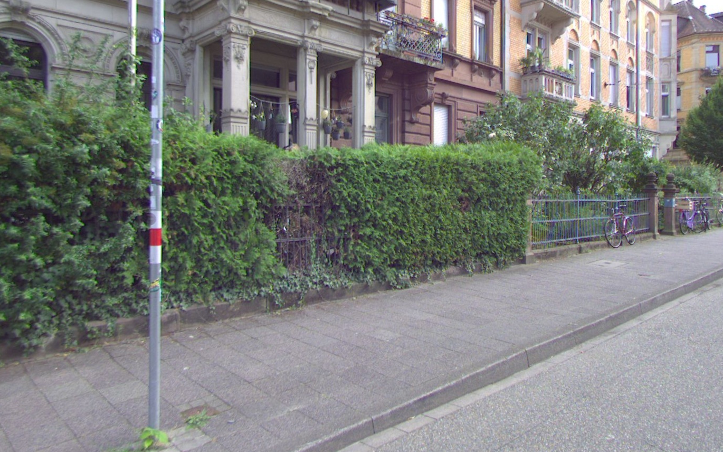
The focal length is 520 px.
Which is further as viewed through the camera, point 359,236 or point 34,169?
point 359,236

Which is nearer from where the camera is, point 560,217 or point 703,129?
point 560,217

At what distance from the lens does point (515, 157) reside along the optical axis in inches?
364

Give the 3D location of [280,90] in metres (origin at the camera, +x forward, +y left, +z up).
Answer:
(13.02, 2.04, 3.28)

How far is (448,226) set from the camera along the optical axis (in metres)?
8.17

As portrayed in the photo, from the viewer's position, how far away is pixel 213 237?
219 inches

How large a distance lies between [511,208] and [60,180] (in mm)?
7151

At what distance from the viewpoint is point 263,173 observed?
5.89 m

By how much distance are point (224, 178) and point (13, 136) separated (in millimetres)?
1910

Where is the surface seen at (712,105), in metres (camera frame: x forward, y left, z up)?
(35.25, -24.29, 8.01)

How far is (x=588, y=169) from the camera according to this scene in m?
15.3

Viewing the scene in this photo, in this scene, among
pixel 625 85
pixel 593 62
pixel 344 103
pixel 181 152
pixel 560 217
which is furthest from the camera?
pixel 625 85

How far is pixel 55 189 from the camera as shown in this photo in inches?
176

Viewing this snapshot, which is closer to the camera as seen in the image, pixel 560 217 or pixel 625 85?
pixel 560 217

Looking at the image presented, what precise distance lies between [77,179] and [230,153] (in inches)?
59.0

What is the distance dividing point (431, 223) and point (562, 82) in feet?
53.3

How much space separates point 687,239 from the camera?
46.8ft

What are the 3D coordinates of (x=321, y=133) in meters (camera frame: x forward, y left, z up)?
(13.59, 1.06, 2.32)

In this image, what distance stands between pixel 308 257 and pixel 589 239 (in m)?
8.06

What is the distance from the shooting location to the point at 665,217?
16526 mm

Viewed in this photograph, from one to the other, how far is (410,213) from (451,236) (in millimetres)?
1090

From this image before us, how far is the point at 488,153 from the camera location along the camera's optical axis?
29.3 ft

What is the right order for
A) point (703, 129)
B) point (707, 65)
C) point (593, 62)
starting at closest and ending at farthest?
point (593, 62) < point (703, 129) < point (707, 65)
